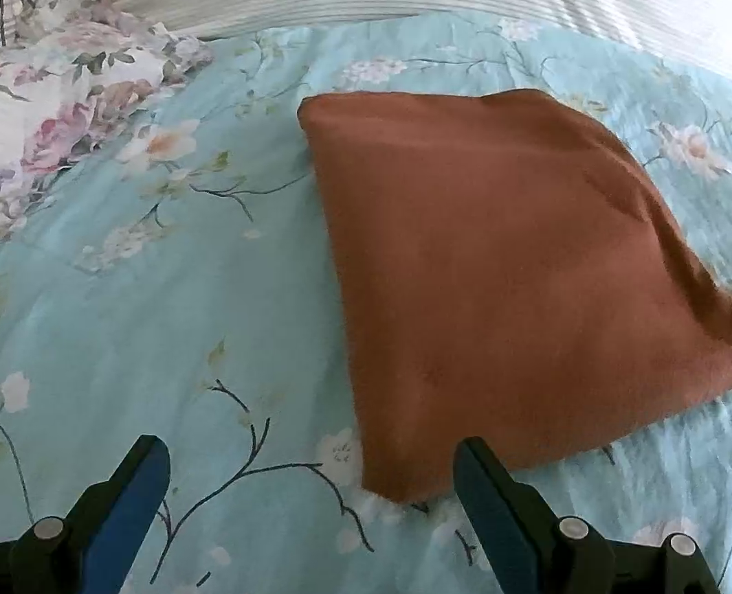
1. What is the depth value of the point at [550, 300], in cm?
18.4 centimeters
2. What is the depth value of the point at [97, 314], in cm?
23.6 centimeters
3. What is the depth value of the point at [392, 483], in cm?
14.5 centimeters
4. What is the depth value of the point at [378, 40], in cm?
46.3 centimeters
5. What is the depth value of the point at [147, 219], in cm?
29.6 centimeters
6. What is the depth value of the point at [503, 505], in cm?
8.2 centimeters
